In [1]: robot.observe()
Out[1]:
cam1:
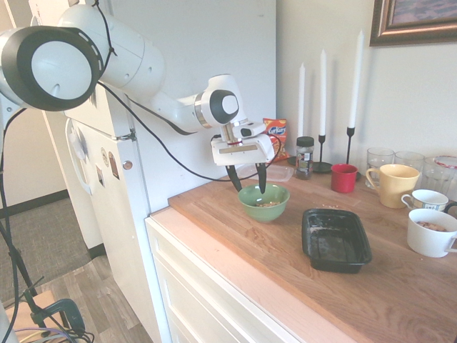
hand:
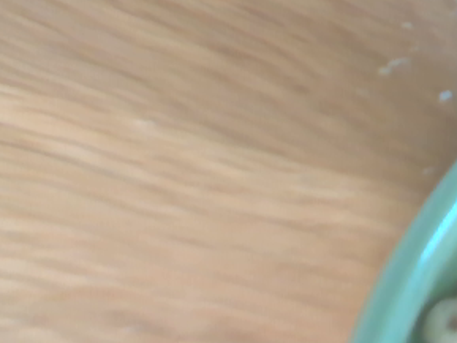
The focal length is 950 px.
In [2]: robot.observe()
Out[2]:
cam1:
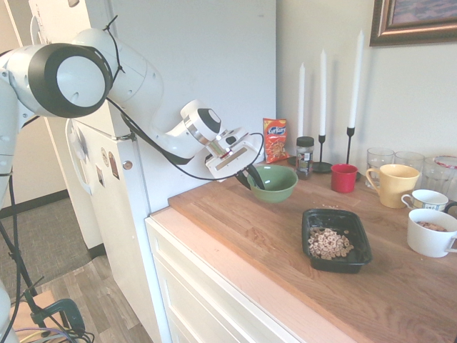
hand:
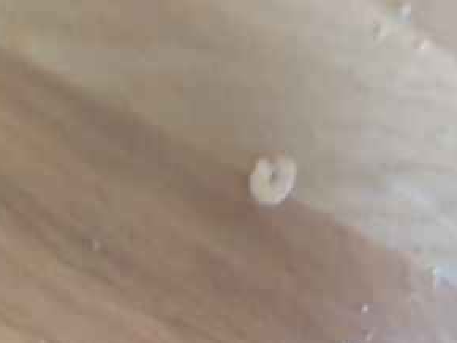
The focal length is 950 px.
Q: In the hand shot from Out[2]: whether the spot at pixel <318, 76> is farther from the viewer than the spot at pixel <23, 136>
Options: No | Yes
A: Yes
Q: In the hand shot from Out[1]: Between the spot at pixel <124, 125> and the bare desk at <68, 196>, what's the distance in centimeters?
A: 1.9cm
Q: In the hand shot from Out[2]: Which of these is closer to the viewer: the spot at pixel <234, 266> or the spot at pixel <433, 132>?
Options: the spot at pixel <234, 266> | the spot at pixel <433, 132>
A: the spot at pixel <234, 266>
